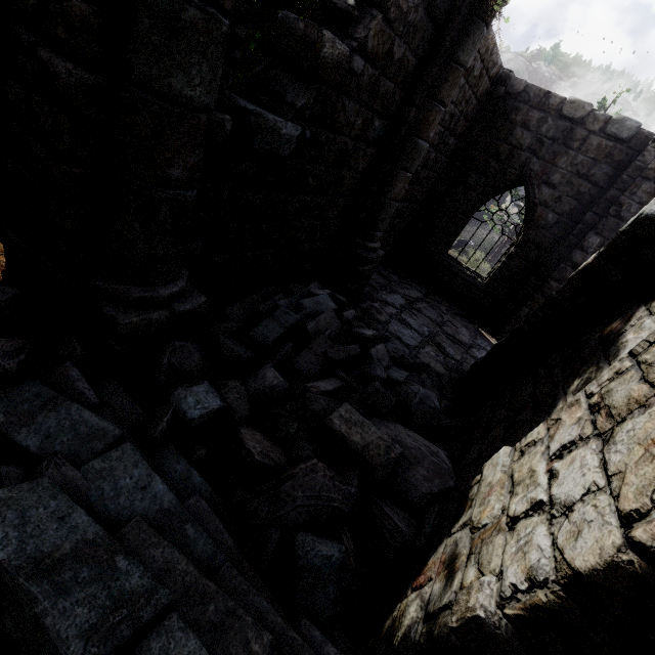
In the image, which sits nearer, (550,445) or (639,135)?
(550,445)

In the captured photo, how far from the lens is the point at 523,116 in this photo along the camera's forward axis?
8945mm

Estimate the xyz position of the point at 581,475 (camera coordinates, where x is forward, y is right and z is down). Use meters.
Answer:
(1.58, 1.22, 0.71)

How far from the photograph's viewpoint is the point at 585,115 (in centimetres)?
828

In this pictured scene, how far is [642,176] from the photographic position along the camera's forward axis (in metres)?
7.75

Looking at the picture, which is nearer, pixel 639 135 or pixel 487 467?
pixel 487 467

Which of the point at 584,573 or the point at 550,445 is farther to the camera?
the point at 550,445

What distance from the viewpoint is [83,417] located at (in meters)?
2.50

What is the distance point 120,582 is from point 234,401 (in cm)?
200

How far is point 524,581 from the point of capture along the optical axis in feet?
4.67

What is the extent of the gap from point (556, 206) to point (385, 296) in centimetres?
534

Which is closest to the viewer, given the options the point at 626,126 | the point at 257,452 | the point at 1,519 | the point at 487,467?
the point at 1,519

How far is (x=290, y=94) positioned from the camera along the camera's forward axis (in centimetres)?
405

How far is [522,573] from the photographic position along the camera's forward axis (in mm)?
1468

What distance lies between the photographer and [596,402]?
6.24ft

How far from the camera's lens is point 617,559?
3.78ft

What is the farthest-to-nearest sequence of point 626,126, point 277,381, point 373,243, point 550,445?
1. point 626,126
2. point 373,243
3. point 277,381
4. point 550,445

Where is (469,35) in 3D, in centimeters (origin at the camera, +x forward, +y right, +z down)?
(550, 238, -490)

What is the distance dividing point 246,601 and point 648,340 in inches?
112

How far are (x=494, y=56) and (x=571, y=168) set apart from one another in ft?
11.4

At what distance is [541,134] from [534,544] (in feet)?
35.3

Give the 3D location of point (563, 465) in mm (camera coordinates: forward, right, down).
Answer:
(1764, 1270, 741)

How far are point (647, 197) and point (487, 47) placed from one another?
201 inches
